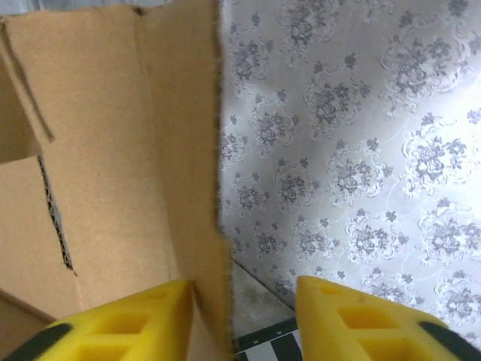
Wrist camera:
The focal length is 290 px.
1. Please give the horizontal and the vertical move that line up the jaws with the black-and-white checkered board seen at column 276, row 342.
(1) 5.1 cm to the right; 32.6 cm down
(2) 5.1 cm to the left; 32.6 cm down
(3) 5.1 cm to the right; 32.6 cm up
(4) 5.1 cm to the left; 32.6 cm up
1
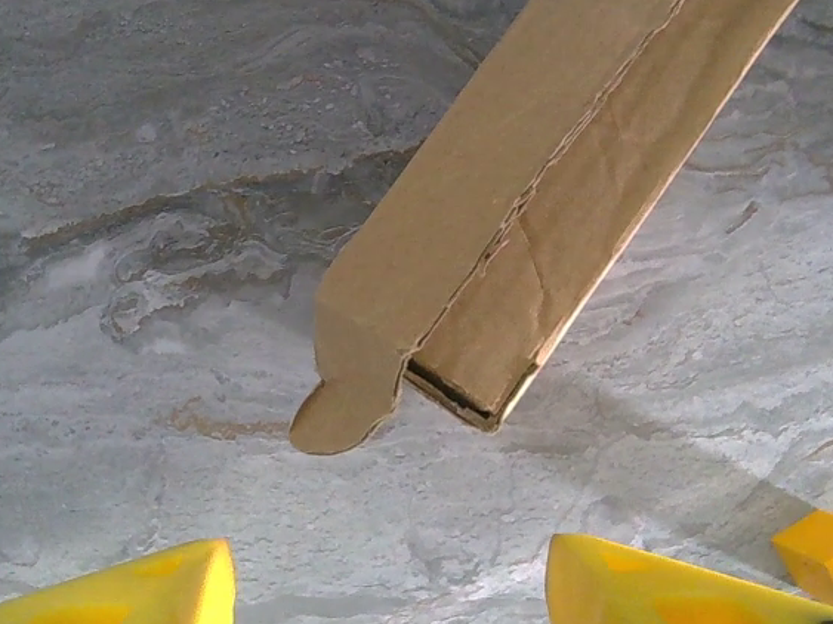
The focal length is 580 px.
2. Please give the horizontal and the vertical move that line up the jaws with the cardboard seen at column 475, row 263.
(1) 2.1 cm to the left; 3.0 cm down
(2) 2.1 cm to the left; 3.0 cm up
(3) 2.1 cm to the right; 3.0 cm up
(4) 2.1 cm to the right; 3.0 cm down
3
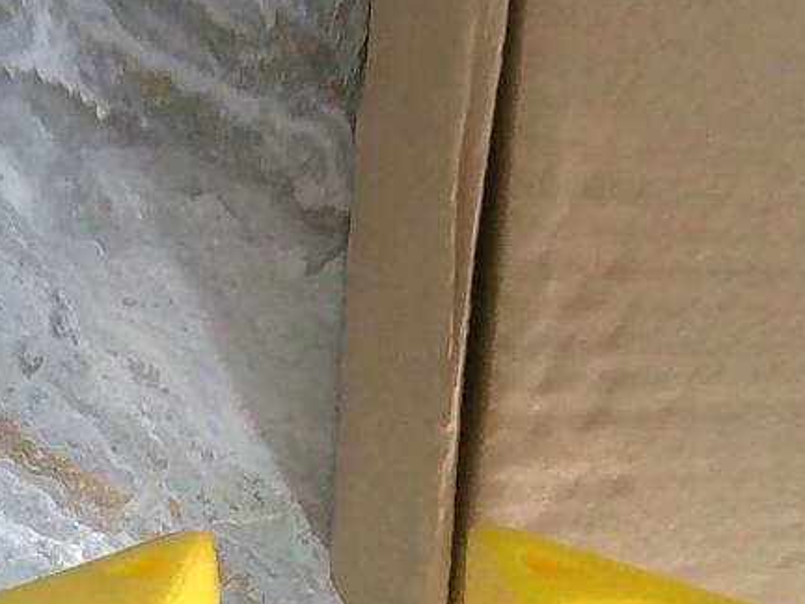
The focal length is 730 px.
3. Please give the horizontal and the vertical move that line up the jaws with the cardboard seen at column 630, row 329.
(1) 5.4 cm to the right; 0.8 cm up
(2) 5.4 cm to the left; 0.8 cm up
1
